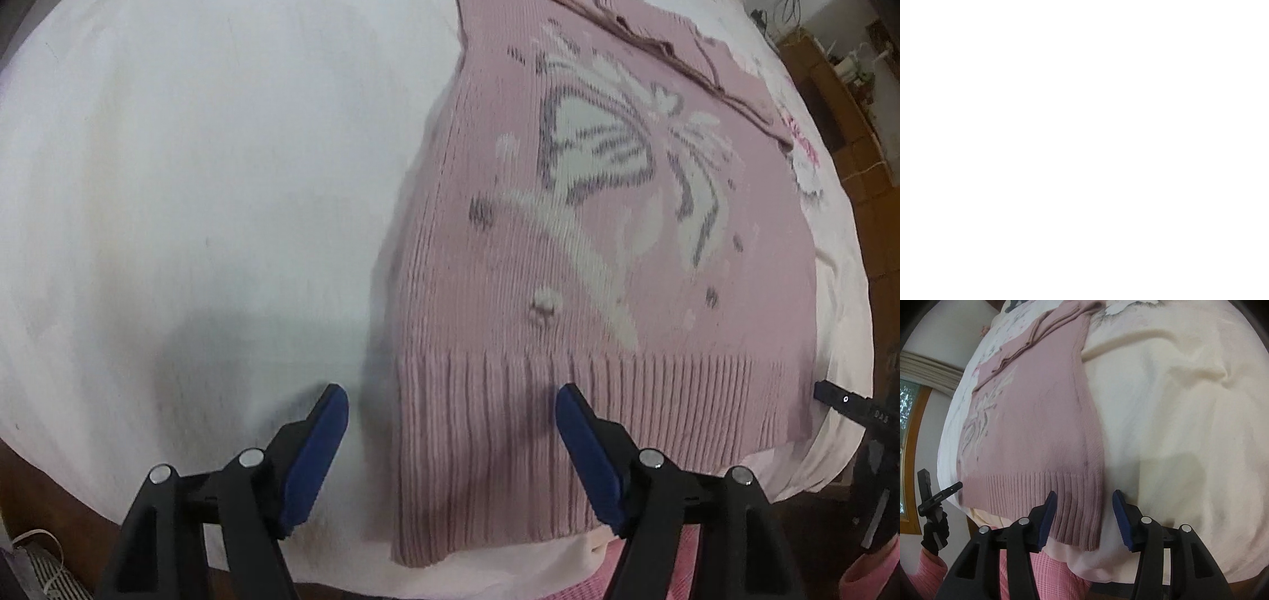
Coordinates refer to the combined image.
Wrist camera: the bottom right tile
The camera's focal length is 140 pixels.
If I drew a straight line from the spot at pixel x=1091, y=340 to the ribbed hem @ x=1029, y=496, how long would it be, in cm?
About 22.4 cm.
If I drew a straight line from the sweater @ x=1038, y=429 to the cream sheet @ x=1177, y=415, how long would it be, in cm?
About 14.8 cm.
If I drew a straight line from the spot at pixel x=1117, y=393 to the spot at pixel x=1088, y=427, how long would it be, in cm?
About 4.4 cm.
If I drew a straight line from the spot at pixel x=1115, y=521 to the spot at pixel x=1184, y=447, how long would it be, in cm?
About 8.5 cm.
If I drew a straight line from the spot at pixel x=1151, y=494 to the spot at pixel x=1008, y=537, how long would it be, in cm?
About 10.5 cm.
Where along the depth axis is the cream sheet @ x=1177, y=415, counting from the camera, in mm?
About 92 mm.
